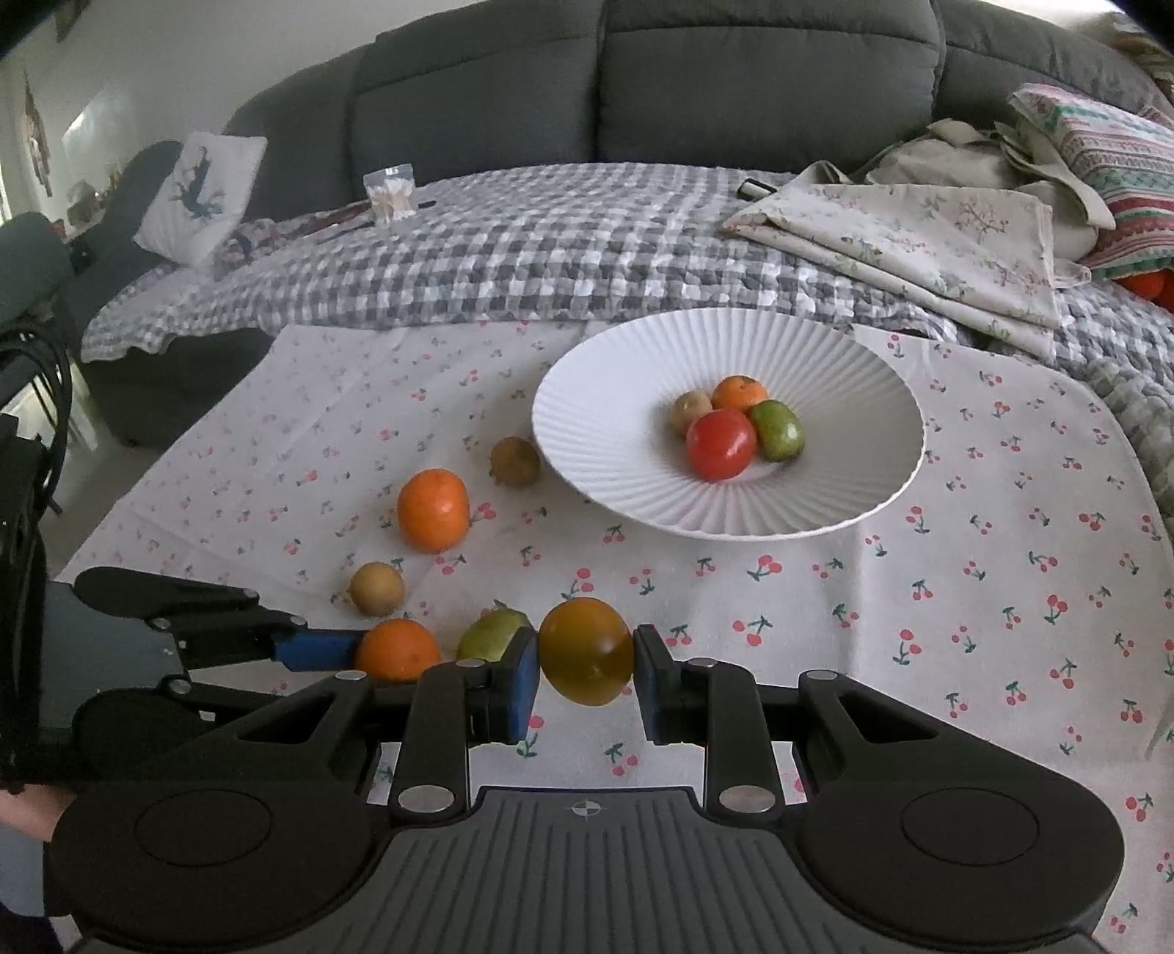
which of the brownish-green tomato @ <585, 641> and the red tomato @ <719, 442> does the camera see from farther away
The red tomato, by depth.

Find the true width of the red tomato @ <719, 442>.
Close to 4 centimeters.

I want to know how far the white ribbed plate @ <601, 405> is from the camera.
The camera is 32 centimeters from the white ribbed plate @ <601, 405>.

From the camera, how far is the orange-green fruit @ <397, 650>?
Roughly 20 centimeters from the viewpoint.

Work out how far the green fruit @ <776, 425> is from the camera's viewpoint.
Its depth is about 28 centimeters.

